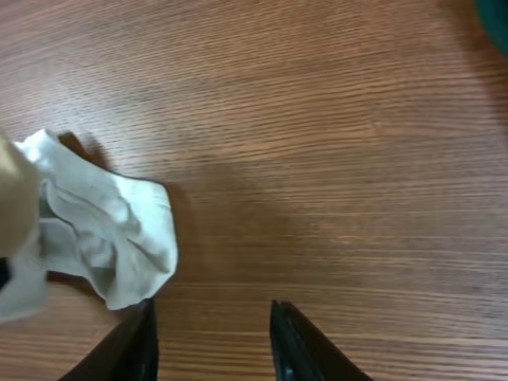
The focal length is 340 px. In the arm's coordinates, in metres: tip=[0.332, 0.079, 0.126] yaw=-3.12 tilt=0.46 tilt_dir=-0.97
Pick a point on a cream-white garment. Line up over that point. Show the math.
Cream-white garment: at (104, 241)
Going straight down, the gripper lands at: (277, 233)
Gap right in the image ≈ -0.134 m
Gap up in the image ≈ -0.014 m
Image right, in the arm's axes = (cos(yaw), sin(yaw)) = (cos(-3.12), sin(-3.12)) = (-1.000, -0.022)
Image up, in the arm's axes = (-sin(yaw), cos(yaw)) = (0.022, -1.000)
Move = gap right × image right + gap up × image up = -0.134 × (-1.000, -0.022) + (-0.014) × (0.022, -1.000) = (0.134, 0.017) m
Goal = tip + move = (0.332, 0.079) + (0.134, 0.017) = (0.466, 0.096) m
Distance to move = √(0.134² + 0.017²) = 0.135 m
Lined up before the move (within 0.02 m)? 0.135 ≥ 0.02, so no
